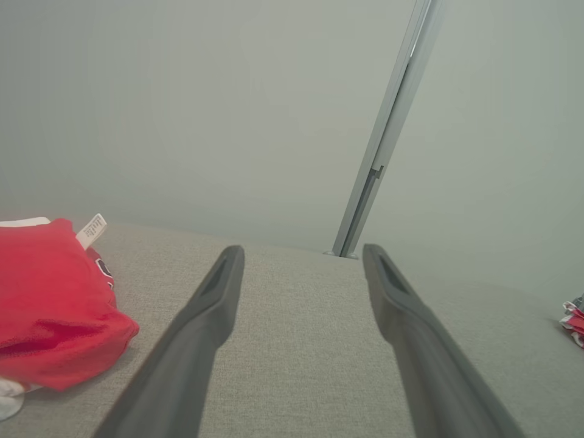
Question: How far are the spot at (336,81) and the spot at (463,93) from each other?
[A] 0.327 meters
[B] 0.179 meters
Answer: A

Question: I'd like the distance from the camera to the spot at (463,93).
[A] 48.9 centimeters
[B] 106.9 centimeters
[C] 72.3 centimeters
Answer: C

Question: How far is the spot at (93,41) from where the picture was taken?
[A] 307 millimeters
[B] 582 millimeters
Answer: B

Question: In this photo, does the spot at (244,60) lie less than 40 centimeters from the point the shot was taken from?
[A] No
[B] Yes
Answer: A

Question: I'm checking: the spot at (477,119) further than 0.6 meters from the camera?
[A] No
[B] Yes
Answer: B

